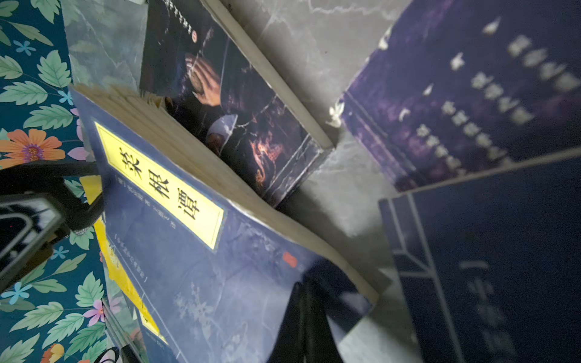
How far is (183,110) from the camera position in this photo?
134 millimetres

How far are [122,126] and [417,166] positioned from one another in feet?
0.48

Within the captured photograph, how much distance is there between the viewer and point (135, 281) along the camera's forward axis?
173mm

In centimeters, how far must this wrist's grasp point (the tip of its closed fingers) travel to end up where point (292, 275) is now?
0.8

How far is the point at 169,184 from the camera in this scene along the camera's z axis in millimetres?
115

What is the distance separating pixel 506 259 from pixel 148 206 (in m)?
0.17

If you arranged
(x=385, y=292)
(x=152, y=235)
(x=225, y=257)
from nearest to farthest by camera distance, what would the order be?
1. (x=385, y=292)
2. (x=225, y=257)
3. (x=152, y=235)

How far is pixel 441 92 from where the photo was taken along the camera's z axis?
55mm

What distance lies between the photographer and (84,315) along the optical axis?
1.688 feet

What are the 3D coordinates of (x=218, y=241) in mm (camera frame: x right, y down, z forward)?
(-48, 35, 115)

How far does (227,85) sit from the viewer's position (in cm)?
10.5

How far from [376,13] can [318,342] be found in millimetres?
107

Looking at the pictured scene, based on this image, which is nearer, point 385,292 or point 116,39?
point 385,292

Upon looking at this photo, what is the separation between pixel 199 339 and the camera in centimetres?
14.0

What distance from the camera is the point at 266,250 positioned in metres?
0.10

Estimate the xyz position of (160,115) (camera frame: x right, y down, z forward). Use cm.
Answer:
(-8.9, -3.5, 12.7)

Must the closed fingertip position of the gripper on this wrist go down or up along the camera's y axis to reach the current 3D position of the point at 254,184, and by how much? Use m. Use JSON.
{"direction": "up", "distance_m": 0.046}

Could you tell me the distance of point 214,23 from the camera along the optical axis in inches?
3.94

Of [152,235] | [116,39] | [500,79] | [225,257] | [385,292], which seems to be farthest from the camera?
[116,39]

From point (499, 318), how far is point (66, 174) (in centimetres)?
26.9

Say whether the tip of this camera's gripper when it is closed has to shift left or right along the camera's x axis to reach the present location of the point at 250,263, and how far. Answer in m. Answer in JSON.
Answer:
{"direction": "left", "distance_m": 0.027}

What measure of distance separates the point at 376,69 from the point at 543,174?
0.149 ft

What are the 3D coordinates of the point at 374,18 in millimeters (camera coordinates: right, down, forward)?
(26, -55, 77)

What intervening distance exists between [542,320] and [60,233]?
306 mm

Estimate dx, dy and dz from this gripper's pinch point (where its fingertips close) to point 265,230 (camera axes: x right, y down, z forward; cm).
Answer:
(-1.7, -2.7, 0.0)

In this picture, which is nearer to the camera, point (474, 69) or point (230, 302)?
point (474, 69)
